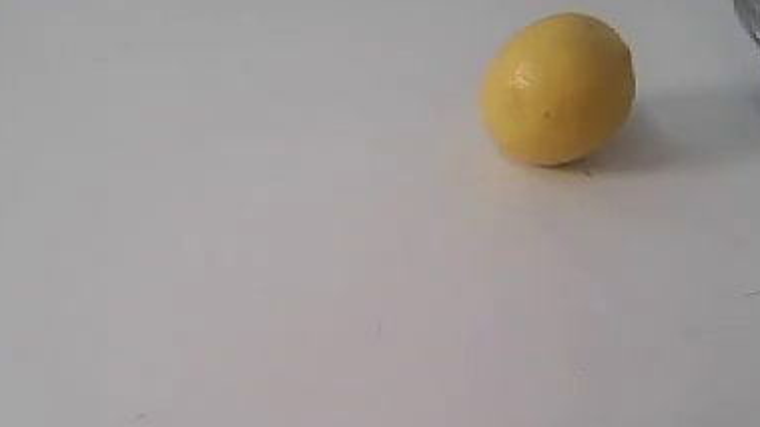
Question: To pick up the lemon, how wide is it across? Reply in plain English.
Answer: For the lemon, the width is 61 millimetres.

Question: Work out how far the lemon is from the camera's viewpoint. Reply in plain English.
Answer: Looking through the camera, the lemon is about 373 millimetres away.

